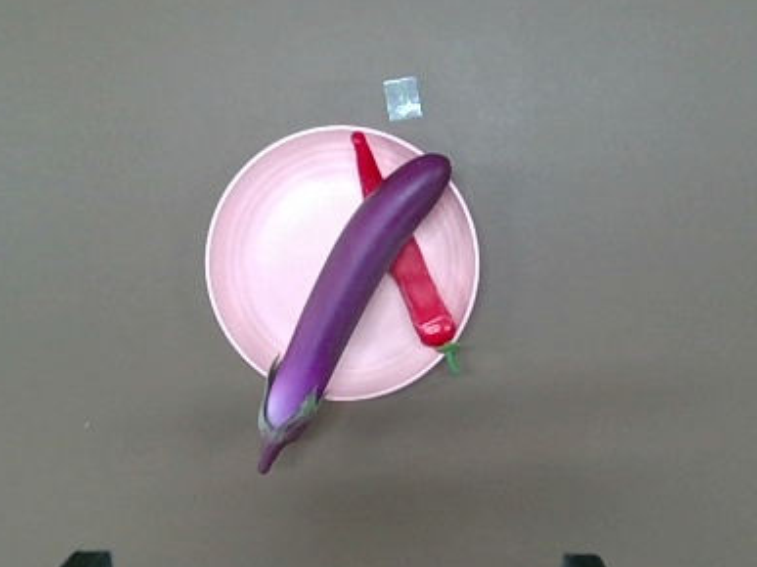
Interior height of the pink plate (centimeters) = 2.0
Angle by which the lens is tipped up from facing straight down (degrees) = 5
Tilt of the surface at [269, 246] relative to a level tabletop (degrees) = 7
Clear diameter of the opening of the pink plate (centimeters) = 18.5
